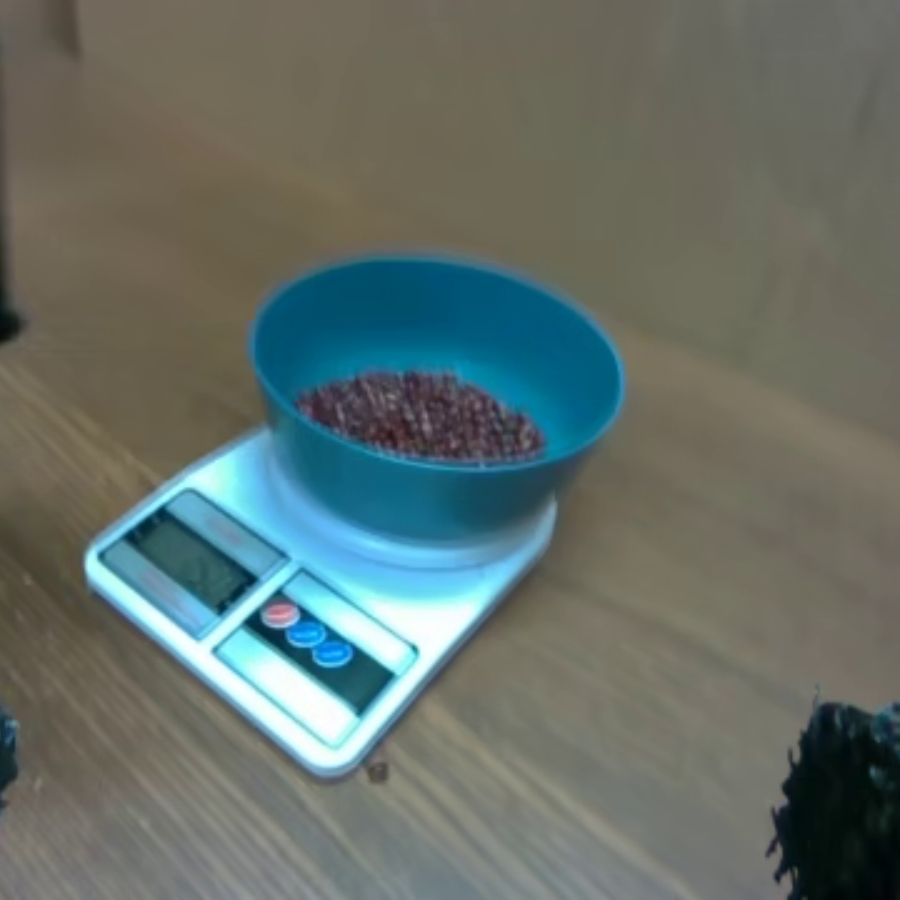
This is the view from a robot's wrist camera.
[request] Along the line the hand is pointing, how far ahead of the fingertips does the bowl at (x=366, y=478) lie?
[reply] 20.9 centimeters
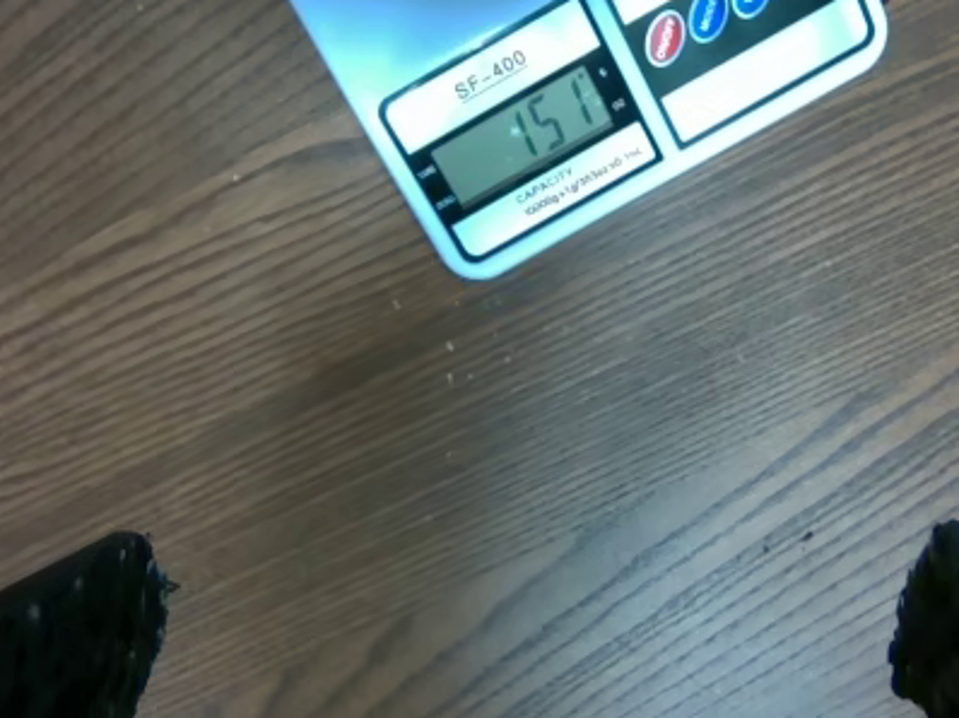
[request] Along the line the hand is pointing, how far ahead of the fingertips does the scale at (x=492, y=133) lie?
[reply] 16.2 centimeters
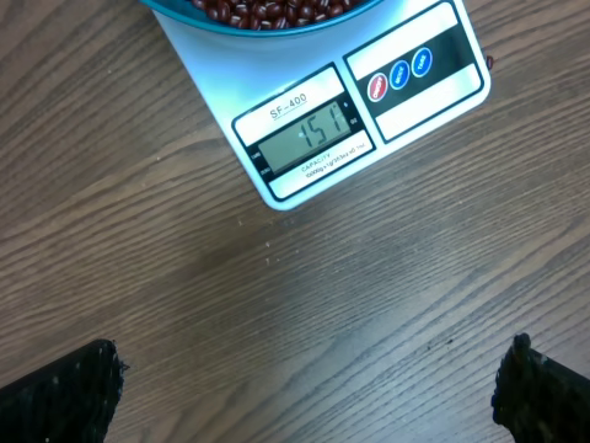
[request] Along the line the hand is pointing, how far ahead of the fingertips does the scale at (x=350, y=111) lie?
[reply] 16.7 centimeters
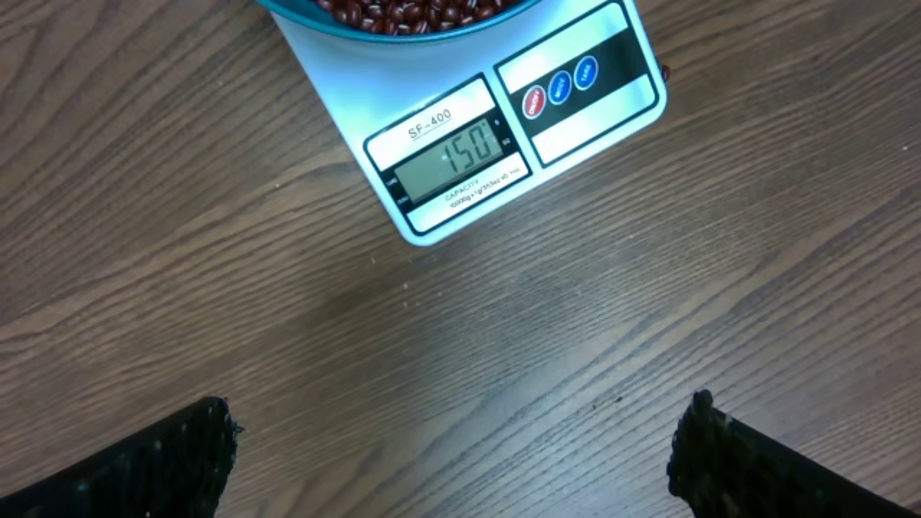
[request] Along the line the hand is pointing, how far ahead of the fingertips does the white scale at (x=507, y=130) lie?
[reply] 16.7 centimeters
